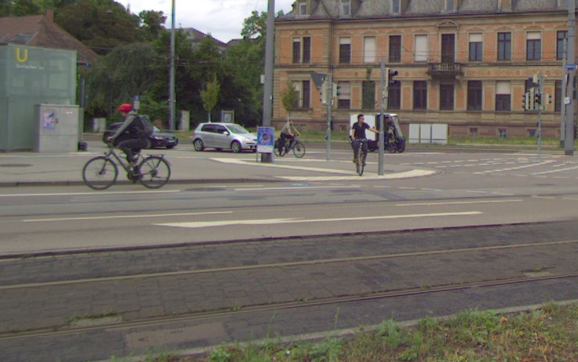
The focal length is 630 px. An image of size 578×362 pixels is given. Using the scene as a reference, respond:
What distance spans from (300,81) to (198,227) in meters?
54.8

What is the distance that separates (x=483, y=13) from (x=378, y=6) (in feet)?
34.5

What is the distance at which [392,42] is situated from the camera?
190ft

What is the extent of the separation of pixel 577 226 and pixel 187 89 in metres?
62.0

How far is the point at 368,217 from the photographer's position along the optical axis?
932 cm

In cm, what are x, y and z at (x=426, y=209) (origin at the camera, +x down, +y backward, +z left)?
(46, -1028, -226)

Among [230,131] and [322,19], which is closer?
[230,131]

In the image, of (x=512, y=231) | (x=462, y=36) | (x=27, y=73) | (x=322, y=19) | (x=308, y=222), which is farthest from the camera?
(x=322, y=19)

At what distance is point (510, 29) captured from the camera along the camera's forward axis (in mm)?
52062

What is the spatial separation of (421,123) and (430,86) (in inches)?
424

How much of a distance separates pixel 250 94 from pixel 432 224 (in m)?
67.8

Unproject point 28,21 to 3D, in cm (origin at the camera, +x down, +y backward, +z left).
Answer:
(-1771, -7827, 2909)

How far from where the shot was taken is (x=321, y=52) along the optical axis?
200ft

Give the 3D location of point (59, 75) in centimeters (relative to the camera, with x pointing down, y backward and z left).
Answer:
(-431, -2866, 937)

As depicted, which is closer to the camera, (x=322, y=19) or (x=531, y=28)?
(x=531, y=28)

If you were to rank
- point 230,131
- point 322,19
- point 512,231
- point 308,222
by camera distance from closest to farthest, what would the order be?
point 512,231
point 308,222
point 230,131
point 322,19

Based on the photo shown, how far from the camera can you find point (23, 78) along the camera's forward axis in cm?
2747

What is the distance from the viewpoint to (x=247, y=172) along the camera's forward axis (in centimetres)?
1724

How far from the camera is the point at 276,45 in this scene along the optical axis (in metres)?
63.4

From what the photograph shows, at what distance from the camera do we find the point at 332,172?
59.7ft

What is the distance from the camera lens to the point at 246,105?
7618 cm

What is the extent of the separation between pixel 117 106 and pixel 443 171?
175ft

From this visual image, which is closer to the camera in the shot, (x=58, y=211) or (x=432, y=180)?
(x=58, y=211)
